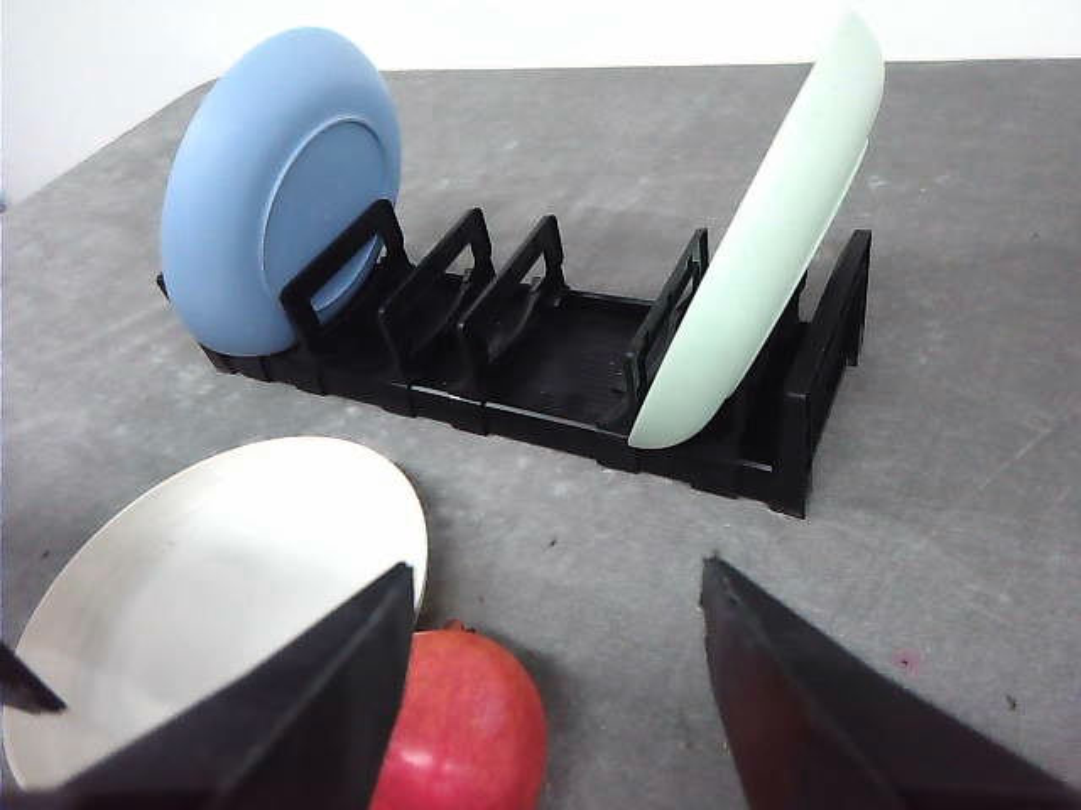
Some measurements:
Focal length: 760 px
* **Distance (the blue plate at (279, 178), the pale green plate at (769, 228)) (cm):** 26.5
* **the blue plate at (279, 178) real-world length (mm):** 175
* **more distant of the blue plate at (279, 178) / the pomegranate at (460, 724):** blue plate
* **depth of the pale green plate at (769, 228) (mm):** 244
